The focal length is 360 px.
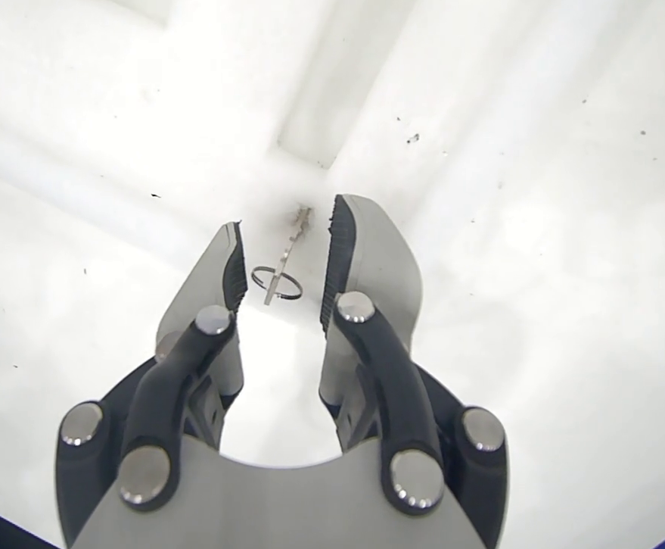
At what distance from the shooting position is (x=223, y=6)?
10.8 cm

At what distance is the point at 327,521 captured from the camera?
58 mm

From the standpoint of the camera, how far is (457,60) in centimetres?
11.2

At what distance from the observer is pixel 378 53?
0.384 ft

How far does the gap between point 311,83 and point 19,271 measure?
0.208 metres

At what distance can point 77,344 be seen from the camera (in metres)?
0.220

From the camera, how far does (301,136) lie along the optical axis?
5.17 inches

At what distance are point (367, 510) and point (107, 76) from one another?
0.524 ft

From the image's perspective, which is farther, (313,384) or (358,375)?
(313,384)

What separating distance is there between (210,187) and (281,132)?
0.115 feet

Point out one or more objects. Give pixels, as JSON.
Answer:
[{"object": "ringed key", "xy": [277, 279]}]

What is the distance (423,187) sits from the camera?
0.131m

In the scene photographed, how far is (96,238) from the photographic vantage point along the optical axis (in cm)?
18.4

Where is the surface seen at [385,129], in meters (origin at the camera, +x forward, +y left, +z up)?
(0.123, -0.018, 0.049)

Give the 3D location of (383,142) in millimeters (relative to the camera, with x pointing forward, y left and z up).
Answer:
(125, -18, 45)

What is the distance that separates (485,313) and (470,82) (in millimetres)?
112

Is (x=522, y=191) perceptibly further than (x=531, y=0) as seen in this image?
Yes

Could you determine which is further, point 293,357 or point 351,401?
point 293,357
